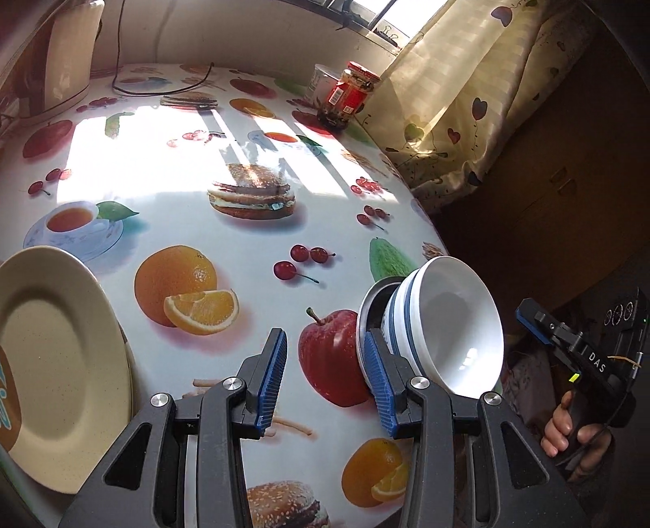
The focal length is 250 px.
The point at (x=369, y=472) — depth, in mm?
Approx. 153 mm.

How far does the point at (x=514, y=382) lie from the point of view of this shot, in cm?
Approx. 84.5 cm.

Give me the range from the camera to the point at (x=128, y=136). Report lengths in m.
Approx. 0.189 m.

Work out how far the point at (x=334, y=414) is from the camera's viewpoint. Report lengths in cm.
Approx. 17.0 cm.

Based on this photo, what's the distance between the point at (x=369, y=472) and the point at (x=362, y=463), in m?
Approx. 0.012 m.

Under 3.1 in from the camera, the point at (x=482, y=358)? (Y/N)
N.

